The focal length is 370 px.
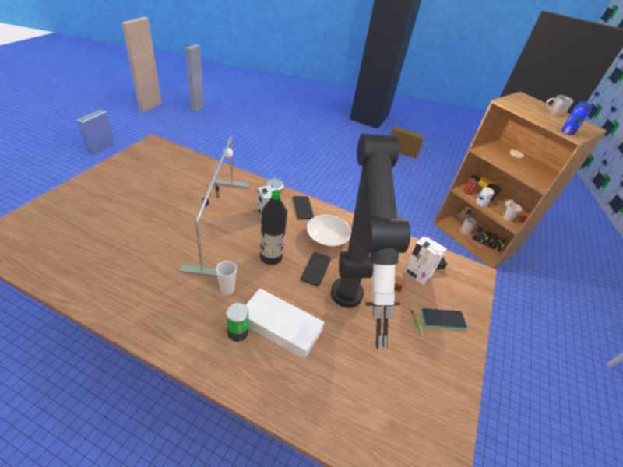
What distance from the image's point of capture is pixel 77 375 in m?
1.659

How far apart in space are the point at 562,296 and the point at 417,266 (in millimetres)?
1573

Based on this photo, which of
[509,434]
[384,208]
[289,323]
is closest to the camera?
[384,208]

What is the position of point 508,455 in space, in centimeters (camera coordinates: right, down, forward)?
(86.8, 98.1, 164.2)

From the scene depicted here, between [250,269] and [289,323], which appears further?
[250,269]

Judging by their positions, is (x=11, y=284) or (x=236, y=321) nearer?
(x=236, y=321)

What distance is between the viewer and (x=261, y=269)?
1.389 meters

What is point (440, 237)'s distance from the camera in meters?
2.656

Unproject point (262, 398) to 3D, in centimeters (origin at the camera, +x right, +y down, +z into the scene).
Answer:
(-13.7, 46.7, 105.0)

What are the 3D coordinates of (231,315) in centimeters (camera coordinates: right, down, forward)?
(-23.4, 24.1, 109.1)

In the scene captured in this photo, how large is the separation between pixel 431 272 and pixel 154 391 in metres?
1.297

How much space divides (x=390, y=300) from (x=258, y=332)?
0.475 meters

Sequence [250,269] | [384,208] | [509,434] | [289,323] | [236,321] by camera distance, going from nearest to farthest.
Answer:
[384,208] → [236,321] → [289,323] → [250,269] → [509,434]

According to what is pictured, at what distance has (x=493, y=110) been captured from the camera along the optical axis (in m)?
2.177

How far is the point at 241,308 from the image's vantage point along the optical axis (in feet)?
3.650

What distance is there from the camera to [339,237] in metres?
1.561

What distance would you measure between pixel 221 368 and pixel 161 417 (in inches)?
28.23

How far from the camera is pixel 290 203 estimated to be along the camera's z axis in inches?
66.57

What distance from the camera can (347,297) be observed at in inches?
51.22

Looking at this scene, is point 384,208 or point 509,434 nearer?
point 384,208

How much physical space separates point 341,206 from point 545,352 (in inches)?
60.83

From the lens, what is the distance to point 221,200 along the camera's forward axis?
1646mm

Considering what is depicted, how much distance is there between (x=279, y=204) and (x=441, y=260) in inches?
27.98
